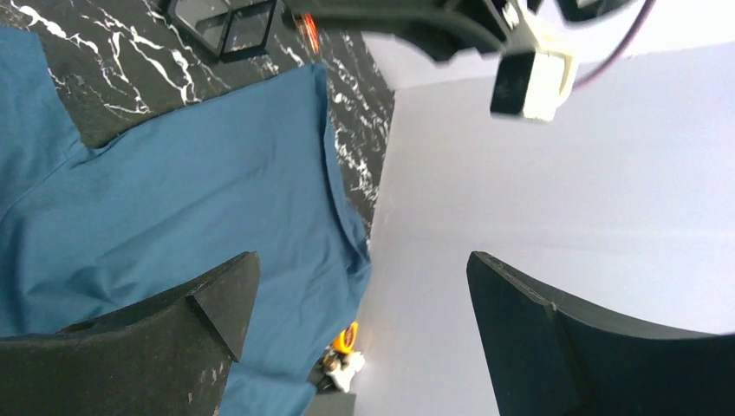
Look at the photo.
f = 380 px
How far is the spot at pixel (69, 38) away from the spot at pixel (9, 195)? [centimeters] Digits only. 13.3
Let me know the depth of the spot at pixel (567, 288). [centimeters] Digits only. 62.5
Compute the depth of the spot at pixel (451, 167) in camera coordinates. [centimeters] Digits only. 80.9
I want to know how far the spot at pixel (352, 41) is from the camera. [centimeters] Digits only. 73.3
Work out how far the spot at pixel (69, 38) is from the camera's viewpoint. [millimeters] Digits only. 297
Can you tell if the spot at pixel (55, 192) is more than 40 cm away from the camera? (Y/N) N
